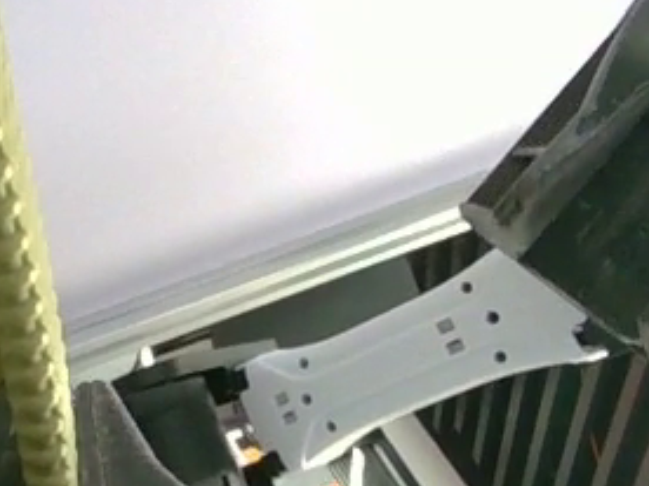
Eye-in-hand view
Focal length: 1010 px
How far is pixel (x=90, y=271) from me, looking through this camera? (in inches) Pixel (x=90, y=271) sits about 34.2 in away.
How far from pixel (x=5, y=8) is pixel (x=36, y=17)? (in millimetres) Best guess: 24 mm.
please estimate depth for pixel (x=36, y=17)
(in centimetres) Roughly 66.4 cm.
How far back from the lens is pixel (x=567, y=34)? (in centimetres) Roughly 95.9 cm.
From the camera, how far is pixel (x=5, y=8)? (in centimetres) I'd say 64.7 cm.
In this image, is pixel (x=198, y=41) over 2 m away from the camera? nope
